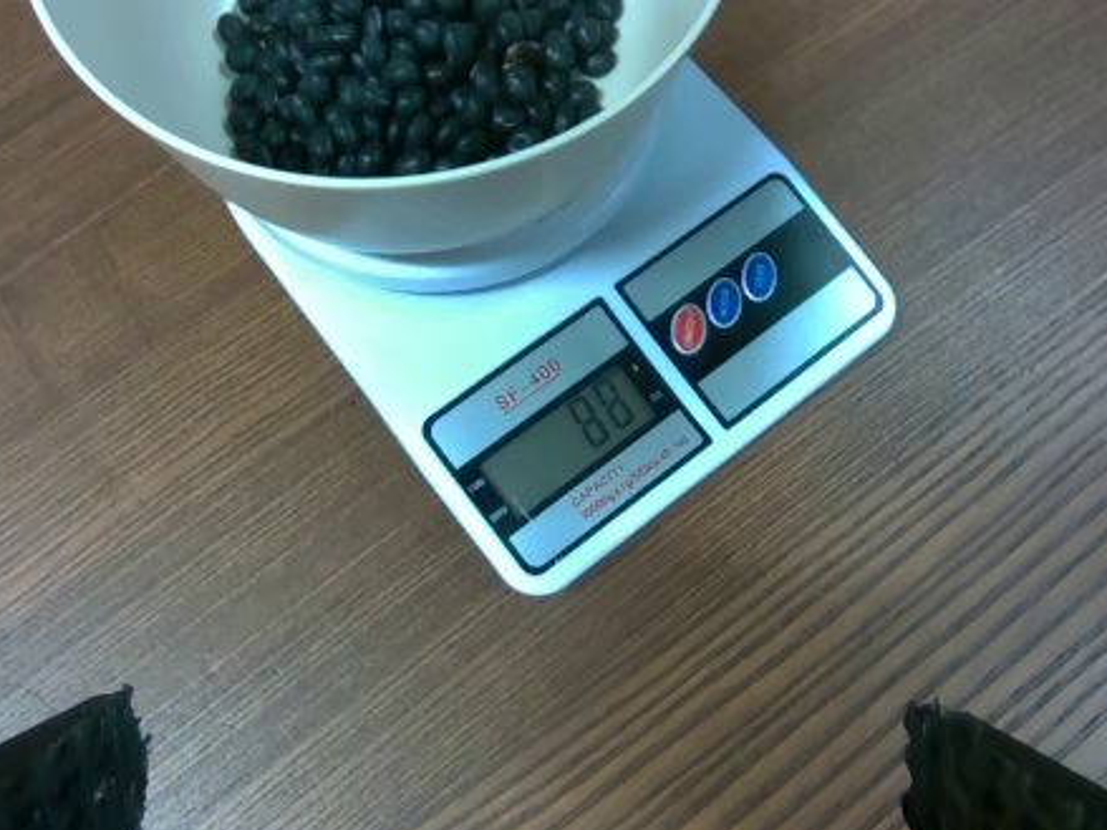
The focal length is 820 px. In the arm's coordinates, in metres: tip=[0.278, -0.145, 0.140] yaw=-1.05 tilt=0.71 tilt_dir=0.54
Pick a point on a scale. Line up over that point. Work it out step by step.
Scale: at (606, 407)
Where the gripper would land: (548, 701)
Error right in the picture: about 0.017 m
Error up in the picture: about 0.085 m
Picture right, in the arm's axes = (cos(yaw), sin(yaw)) = (cos(-1.05), sin(-1.05)) = (0.498, -0.867)
Picture up, in the arm's axes = (-sin(yaw), cos(yaw)) = (0.867, 0.498)
Move = error right * picture right + error up * picture up = 0.017 * (0.498, -0.867) + 0.085 * (0.867, 0.498) = (0.082, 0.028) m
New position = tip + move = (0.278, -0.145) + (0.082, 0.028) = (0.360, -0.117) m
Distance to move = sqrt(0.082^2 + 0.028^2) = 0.087 m
Lined up to begin with (within 0.02 m)? 0.087 >= 0.02, so no
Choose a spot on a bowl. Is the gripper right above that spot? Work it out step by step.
Bowl: at (397, 210)
Where the gripper would land: (548, 701)
Error right in the picture: about -0.033 m
Error up in the picture: about 0.105 m
Picture right, in the arm's axes = (cos(yaw), sin(yaw)) = (cos(-1.05), sin(-1.05)) = (0.498, -0.867)
Picture up, in the arm's axes = (-sin(yaw), cos(yaw)) = (0.867, 0.498)
Move = error right * picture right + error up * picture up = -0.033 * (0.498, -0.867) + 0.105 * (0.867, 0.498) = (0.075, 0.081) m
New position = tip + move = (0.278, -0.145) + (0.075, 0.081) = (0.353, -0.064) m
Distance to move = sqrt(0.075^2 + 0.081^2) = 0.110 m
Lined up (within 0.02 m)? 0.110 >= 0.02, so no
